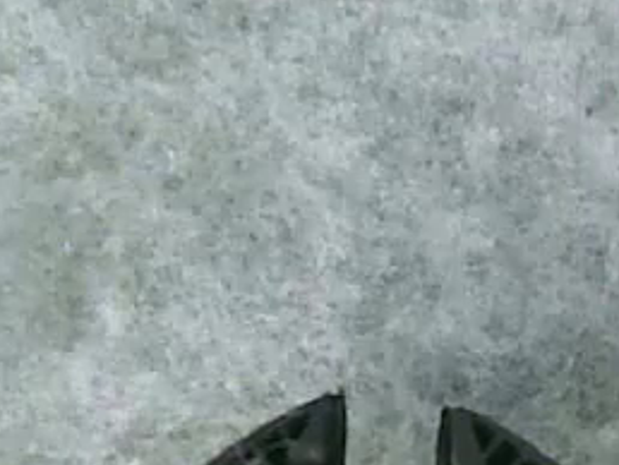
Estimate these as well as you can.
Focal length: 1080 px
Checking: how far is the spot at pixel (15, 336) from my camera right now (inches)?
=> Somewhere near 5.8 in.
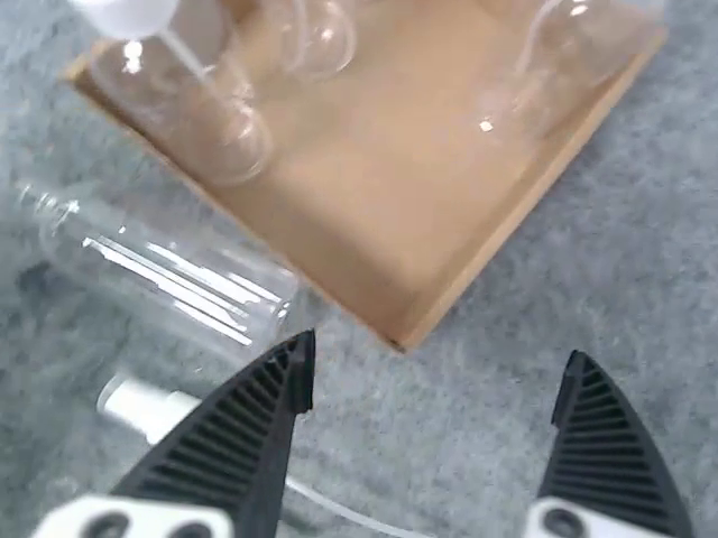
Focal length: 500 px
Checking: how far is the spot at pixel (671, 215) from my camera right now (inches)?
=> Somewhere near 9.2 in.
